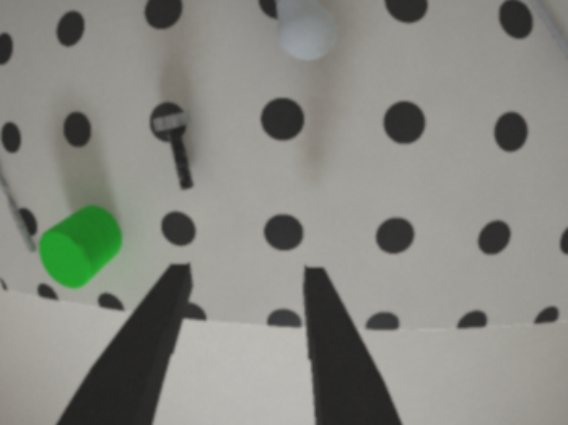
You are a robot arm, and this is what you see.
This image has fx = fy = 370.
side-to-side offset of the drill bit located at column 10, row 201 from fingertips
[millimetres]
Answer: Left: 132 millimeters
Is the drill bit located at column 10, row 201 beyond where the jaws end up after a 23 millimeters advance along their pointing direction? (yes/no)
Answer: Yes
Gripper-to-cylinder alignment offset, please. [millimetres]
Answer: Left: 67 millimeters / up: 9 millimeters
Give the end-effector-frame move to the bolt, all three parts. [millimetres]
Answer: Left: 27 millimeters / up: 42 millimeters / forward: 25 millimeters
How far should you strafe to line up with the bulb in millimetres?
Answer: Right: 18 millimeters
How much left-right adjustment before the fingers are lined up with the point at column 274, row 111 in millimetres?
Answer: Right: 10 millimeters
